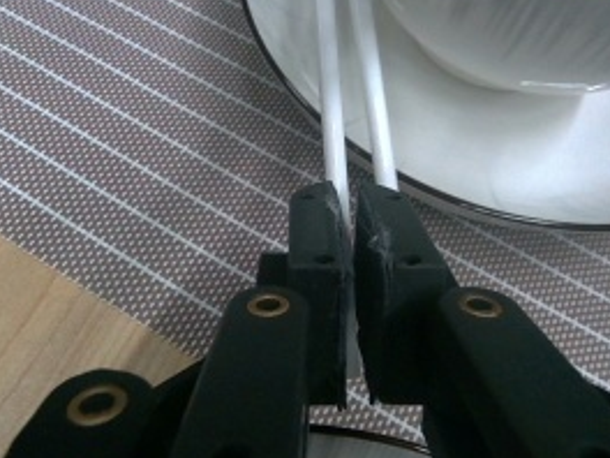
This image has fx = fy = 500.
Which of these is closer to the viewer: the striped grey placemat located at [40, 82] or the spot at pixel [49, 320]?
spot at pixel [49, 320]

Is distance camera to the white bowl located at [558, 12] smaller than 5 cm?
No

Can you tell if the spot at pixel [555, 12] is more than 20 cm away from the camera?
No

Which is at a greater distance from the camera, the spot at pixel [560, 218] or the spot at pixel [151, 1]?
spot at pixel [151, 1]

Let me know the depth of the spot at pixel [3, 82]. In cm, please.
15.7

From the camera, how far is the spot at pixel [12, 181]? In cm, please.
14.3

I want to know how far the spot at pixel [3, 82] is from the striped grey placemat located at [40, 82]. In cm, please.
1.1

